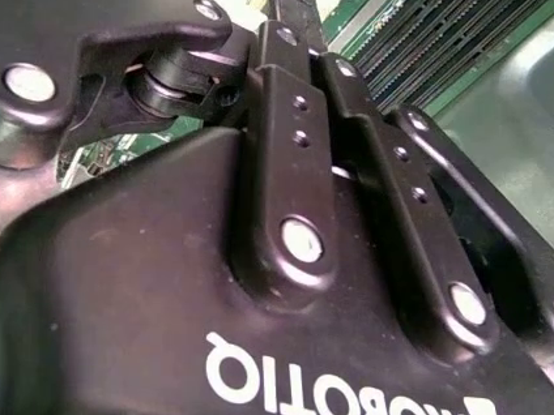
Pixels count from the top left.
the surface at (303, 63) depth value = 10.5 cm
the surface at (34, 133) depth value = 6.3 cm
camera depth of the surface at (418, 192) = 8.7 cm
